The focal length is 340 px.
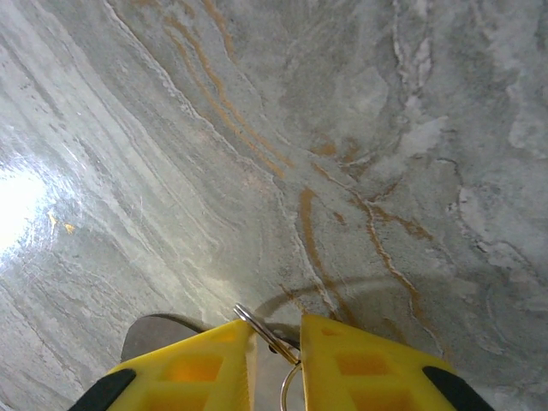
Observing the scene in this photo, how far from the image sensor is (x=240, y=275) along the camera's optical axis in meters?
0.10

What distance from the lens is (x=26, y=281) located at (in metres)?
0.14

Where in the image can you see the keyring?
(266, 332)

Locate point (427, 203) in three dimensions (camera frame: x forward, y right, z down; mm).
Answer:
(71, 32, -1)

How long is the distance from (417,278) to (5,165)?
5.26 inches

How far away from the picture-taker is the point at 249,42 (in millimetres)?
70

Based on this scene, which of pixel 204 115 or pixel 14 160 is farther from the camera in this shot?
pixel 14 160

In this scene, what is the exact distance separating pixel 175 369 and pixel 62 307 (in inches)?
3.69

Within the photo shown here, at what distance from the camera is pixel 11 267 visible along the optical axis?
137mm

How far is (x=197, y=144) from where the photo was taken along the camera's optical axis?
0.275ft

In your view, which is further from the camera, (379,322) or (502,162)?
(379,322)

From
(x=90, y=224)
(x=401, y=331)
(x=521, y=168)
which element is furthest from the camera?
(x=90, y=224)

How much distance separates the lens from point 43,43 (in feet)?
0.29

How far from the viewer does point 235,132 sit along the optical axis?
0.259 ft

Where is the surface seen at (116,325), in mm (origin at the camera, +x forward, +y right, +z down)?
(127, -61, 46)

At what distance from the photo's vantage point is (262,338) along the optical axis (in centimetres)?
10.2

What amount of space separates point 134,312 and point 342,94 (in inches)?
4.09

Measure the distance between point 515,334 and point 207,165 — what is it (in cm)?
8.3
